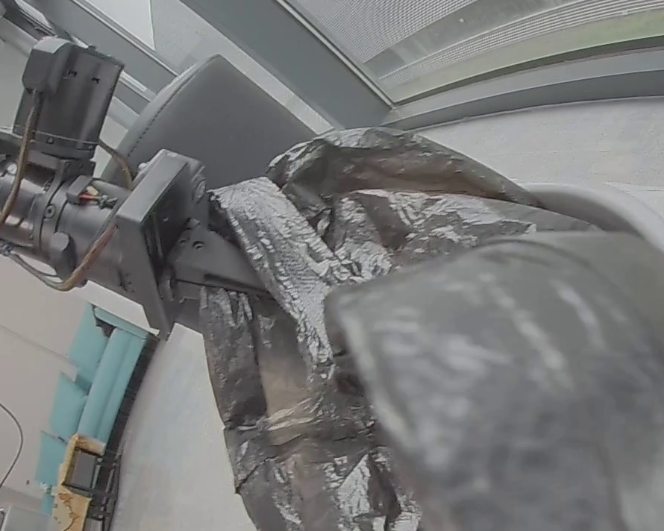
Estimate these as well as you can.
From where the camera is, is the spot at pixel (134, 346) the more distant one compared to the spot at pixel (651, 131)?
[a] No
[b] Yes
b
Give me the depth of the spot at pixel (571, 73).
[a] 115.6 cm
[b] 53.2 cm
b
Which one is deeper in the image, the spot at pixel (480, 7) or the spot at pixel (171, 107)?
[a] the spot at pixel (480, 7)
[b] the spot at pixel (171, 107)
a
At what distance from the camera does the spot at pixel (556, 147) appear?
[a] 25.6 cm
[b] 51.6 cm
b
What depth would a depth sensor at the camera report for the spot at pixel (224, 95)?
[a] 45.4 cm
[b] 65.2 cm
a
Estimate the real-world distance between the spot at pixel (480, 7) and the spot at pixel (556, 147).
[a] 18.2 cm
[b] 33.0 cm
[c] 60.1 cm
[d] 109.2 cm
b
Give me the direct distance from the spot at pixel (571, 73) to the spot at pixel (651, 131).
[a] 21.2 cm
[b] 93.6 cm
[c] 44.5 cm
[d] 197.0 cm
a
